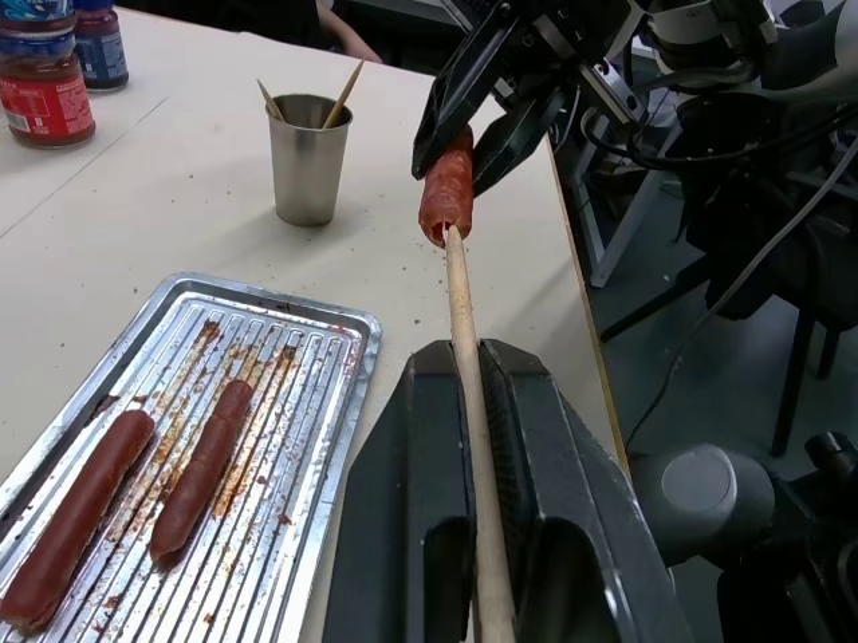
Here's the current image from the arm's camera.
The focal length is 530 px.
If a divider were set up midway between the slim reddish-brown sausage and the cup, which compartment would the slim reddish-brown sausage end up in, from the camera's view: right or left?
right
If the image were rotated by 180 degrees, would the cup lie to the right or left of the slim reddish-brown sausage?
right
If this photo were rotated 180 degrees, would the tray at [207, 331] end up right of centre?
yes
